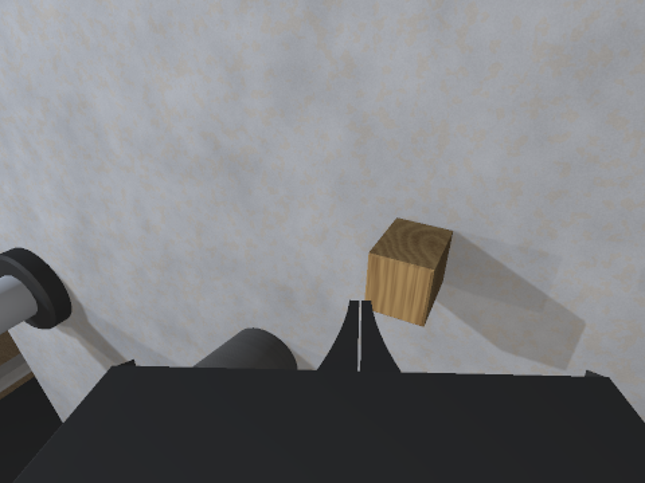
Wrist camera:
the block at (407, 270) z distance from camera ... 7.3 inches
pixel (108, 11) z-depth ... 10.2 inches
depth to pixel (539, 282) ... 8.1 inches
pixel (642, 75) camera distance ... 5.9 inches
depth at pixel (261, 153) ... 9.9 inches
